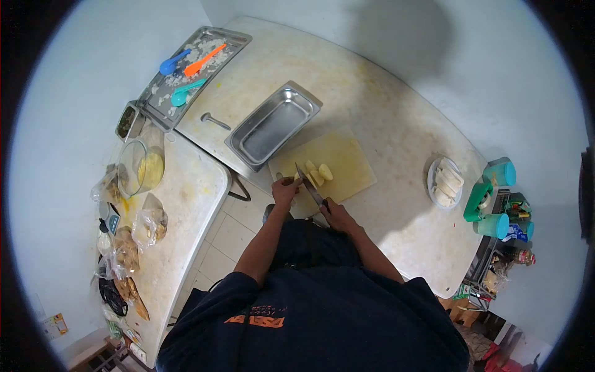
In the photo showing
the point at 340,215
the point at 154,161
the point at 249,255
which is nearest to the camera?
the point at 249,255

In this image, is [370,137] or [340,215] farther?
[370,137]

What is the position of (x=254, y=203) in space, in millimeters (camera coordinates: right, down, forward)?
(-362, 74, 1442)

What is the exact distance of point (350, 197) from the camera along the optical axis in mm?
675

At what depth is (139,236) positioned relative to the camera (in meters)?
0.583

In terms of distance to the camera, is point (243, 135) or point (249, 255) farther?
point (243, 135)

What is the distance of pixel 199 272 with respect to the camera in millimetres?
1393

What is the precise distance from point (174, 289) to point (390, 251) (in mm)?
962

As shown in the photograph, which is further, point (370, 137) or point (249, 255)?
point (370, 137)

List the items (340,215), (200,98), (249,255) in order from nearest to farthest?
(249,255), (340,215), (200,98)

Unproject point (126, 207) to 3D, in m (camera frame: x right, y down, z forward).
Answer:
(-0.951, 0.075, 0.709)

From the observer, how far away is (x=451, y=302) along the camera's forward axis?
1.217 meters

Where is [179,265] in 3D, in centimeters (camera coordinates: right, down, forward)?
(-53.1, 31.3, 66.7)

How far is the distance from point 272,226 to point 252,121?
41.6 centimetres

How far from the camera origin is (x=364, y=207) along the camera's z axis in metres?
0.675

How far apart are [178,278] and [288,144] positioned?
74.6cm

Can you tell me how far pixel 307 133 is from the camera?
2.187 ft

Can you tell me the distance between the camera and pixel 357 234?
19.80 inches

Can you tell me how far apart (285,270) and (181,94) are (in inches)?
34.75

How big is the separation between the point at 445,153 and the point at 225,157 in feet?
3.164

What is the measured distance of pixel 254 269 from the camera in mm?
380

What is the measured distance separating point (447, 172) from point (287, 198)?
26.13 inches

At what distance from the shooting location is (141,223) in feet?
2.008
